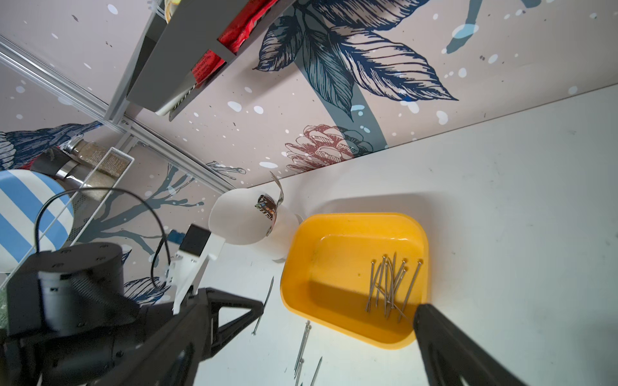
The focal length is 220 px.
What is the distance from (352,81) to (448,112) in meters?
0.18

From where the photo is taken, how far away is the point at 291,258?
40.8 cm

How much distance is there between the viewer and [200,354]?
0.09 metres

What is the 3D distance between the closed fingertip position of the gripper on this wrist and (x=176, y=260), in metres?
0.23

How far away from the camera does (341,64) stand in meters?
0.39

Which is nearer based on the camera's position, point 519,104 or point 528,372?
point 528,372

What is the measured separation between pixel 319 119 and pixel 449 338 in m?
0.47

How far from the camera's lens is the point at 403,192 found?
15.87 inches

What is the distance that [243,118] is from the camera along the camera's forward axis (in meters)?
0.55

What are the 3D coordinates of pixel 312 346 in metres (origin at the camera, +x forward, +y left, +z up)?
(0.368, -0.005, -0.247)

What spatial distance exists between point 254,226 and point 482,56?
494 millimetres

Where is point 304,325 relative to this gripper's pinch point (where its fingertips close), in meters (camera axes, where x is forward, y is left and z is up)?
(0.301, 0.010, -0.180)

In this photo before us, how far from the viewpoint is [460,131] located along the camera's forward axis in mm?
393

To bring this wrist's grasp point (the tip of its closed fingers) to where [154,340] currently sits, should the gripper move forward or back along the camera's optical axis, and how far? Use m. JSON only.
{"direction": "back", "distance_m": 0.025}

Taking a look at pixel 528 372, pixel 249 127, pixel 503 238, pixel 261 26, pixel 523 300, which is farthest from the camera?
pixel 249 127

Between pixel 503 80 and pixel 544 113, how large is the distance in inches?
2.86

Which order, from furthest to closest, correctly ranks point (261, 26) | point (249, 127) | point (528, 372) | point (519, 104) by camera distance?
1. point (249, 127)
2. point (519, 104)
3. point (528, 372)
4. point (261, 26)

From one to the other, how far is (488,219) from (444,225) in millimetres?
55

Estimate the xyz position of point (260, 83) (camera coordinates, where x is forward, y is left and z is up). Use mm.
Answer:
(456, 102, 210)

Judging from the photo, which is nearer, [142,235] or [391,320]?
[391,320]

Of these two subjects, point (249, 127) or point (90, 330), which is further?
point (249, 127)

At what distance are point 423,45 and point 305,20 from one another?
0.19 metres

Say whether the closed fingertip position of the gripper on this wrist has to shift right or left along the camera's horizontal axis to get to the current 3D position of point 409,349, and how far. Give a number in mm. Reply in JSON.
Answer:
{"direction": "right", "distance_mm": 133}

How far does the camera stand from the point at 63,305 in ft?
0.60

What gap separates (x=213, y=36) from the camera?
20.2 cm

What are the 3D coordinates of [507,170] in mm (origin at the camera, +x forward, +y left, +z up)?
(318, -291, 27)

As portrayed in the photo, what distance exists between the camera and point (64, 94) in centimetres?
53.8
